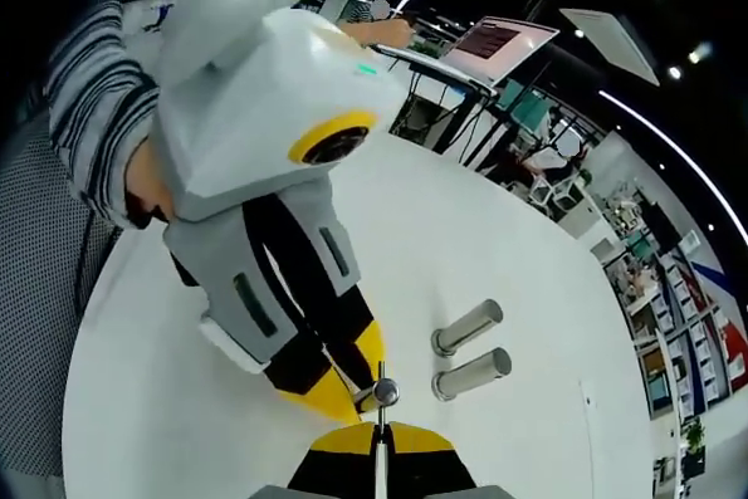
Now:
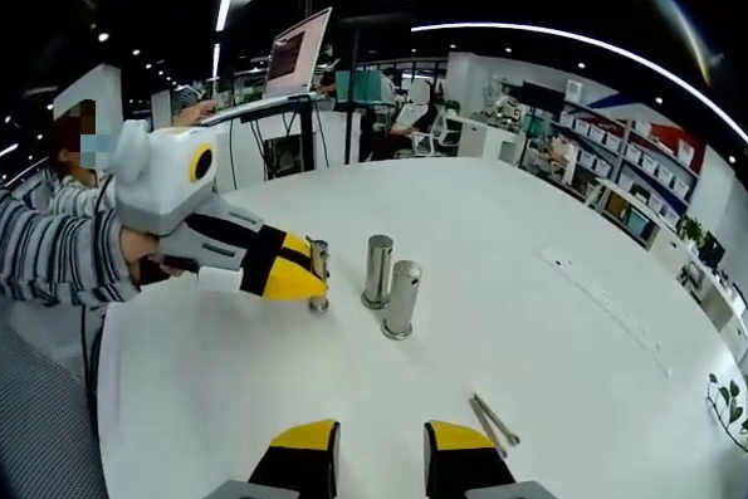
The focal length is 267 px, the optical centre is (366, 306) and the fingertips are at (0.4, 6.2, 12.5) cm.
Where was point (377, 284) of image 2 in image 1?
[458, 338]
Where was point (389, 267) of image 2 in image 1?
[482, 335]
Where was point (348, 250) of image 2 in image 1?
[444, 273]
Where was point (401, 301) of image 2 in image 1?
[471, 378]
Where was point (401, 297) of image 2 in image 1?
[474, 376]
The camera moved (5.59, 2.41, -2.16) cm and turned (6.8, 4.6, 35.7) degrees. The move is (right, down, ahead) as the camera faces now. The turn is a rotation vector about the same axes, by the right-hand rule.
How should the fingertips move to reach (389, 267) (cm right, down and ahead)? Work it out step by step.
Match in image 1: (482, 335)
Lens distortion: too large to triangulate
Depth ≈ 21.6 cm
Right of the camera = (x - centre x) · depth / focal length = (389 - 366) · 21.6 / 267 = 1.9 cm
Down from the camera = (y - centre y) · depth / focal length = (267 - 306) · 21.6 / 267 = -3.2 cm
From the fingertips = (right, down, depth) - fingertips = (1.9, -3.2, 21.6) - (0.4, 6.2, 12.5) = (1.5, -9.4, 9.1) cm
Would the fingertips close on that exact spot? no
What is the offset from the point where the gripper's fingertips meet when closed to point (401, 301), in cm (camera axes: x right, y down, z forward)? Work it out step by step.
Match in image 1: (471, 378)
Lens distortion: too large to triangulate
Depth ≈ 19.1 cm
Right of the camera = (x - centre x) · depth / focal length = (401 - 366) · 19.1 / 267 = 2.5 cm
Down from the camera = (y - centre y) · depth / focal length = (301 - 306) · 19.1 / 267 = -0.4 cm
From the fingertips = (right, down, depth) - fingertips = (2.5, -0.4, 19.1) - (0.4, 6.2, 12.5) = (2.1, -6.6, 6.6) cm
Would the fingertips close on that exact spot? no
